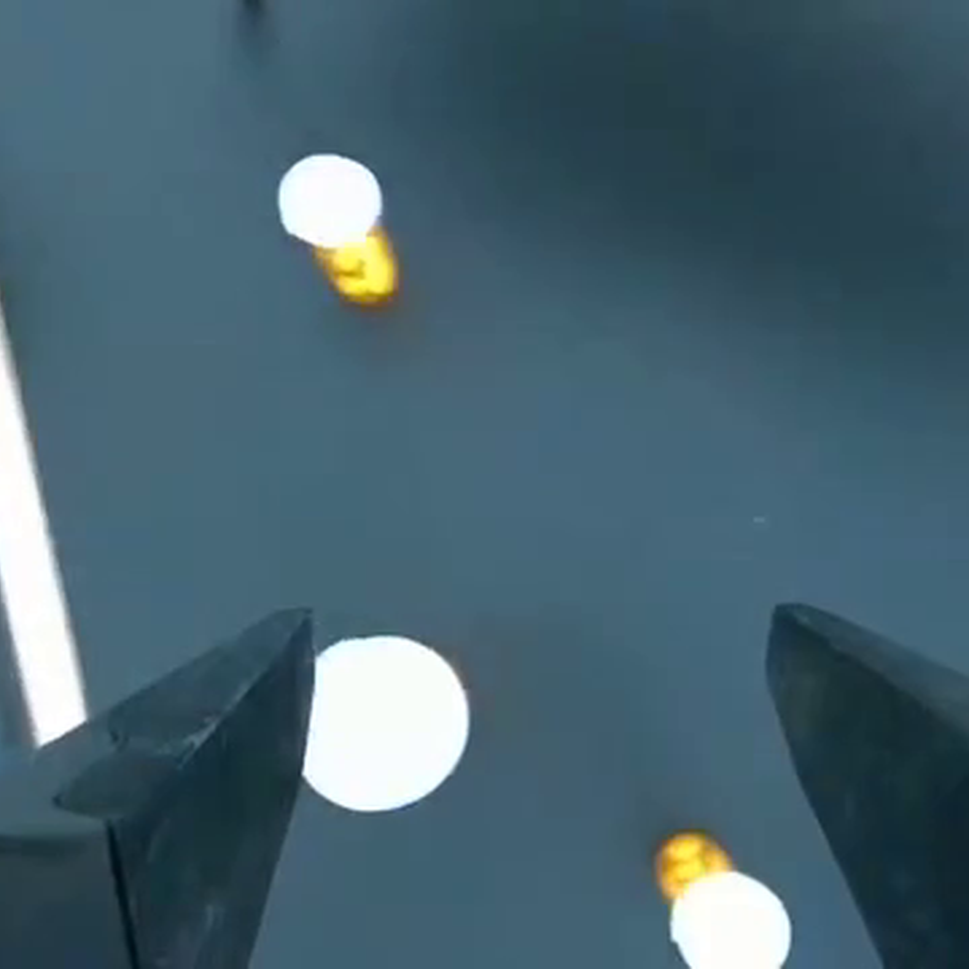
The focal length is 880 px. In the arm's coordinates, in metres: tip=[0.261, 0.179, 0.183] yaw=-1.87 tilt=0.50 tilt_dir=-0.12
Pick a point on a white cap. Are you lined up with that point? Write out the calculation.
White cap: at (386, 725)
Where the gripper would land: (541, 620)
Offset right in the image ≈ -0.042 m
Offset up in the image ≈ -0.028 m
Image right, in the arm's axes = (cos(yaw), sin(yaw)) = (cos(-1.87), sin(-1.87)) = (-0.295, -0.956)
Image up, in the arm's axes = (-sin(yaw), cos(yaw)) = (0.956, -0.295)
Move = offset right · image right + offset up · image up = -0.042 · (-0.295, -0.956) + (-0.028) · (0.956, -0.295) = (-0.014, 0.048) m
Goal = tip + move = (0.261, 0.179) + (-0.014, 0.048) = (0.247, 0.227) m
Distance to move = √((-0.014)² + 0.048²) = 0.050 m
Lined up (within 0.02 m)? 0.050 ≥ 0.02, so no
